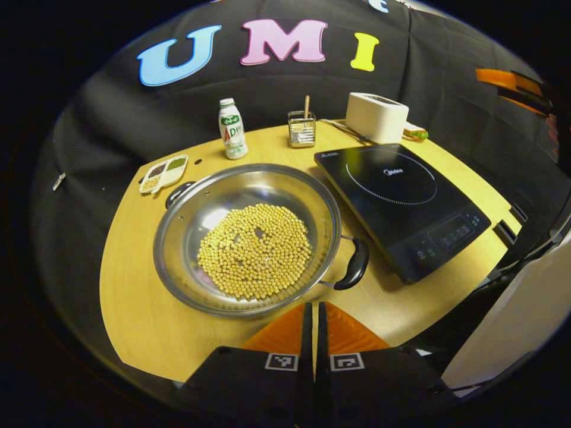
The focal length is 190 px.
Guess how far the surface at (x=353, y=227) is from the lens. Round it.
30cm
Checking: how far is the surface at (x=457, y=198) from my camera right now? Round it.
25cm
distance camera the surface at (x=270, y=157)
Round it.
50cm
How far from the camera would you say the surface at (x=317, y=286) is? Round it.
24cm
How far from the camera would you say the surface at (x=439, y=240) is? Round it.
21cm
